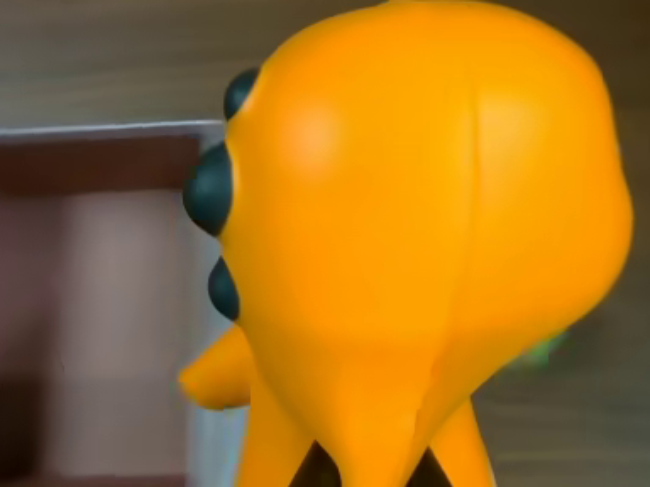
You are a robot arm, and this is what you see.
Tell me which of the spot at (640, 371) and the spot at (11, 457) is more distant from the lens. The spot at (11, 457)
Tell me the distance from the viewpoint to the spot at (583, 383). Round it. About 12 in
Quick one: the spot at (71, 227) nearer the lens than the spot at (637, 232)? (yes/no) No
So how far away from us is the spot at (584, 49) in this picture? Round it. About 15 in
